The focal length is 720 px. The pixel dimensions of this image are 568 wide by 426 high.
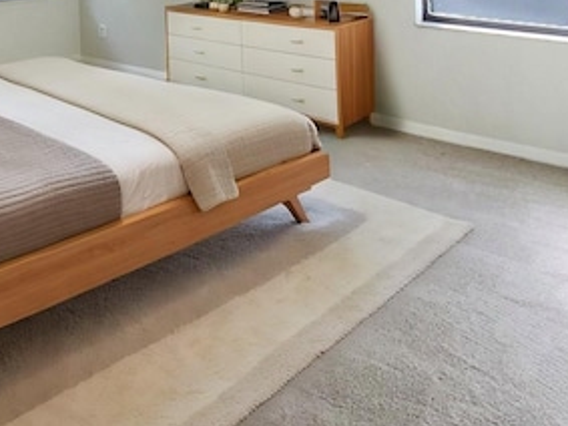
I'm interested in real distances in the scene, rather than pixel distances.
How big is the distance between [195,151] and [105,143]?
35 cm

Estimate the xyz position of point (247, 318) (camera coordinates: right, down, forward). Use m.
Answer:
(-0.14, 0.37, 2.66)

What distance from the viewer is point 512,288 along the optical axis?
2936 mm

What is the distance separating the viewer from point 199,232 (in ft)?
9.16

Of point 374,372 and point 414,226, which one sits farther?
point 414,226

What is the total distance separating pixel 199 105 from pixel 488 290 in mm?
1397

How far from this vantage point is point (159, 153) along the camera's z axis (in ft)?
8.82

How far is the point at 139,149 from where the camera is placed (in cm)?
268

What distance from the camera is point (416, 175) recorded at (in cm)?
407

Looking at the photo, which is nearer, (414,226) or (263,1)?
(414,226)

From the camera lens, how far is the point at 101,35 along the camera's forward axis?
648 centimetres

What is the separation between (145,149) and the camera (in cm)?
269

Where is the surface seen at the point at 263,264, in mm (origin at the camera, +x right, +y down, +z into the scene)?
(-93, 202, 3038)

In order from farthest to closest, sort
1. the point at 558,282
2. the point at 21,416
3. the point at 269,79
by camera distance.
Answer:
the point at 269,79
the point at 558,282
the point at 21,416

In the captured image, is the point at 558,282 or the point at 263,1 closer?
the point at 558,282

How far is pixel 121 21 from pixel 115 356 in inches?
178

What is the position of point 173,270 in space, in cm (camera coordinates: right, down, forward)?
(-46, 23, 297)

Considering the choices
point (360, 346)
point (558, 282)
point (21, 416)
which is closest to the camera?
point (21, 416)

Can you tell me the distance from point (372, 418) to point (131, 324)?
0.90 metres

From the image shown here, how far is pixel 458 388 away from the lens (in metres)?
2.35

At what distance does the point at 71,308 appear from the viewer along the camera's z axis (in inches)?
105

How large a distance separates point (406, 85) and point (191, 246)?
7.51 ft

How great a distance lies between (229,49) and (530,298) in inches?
118
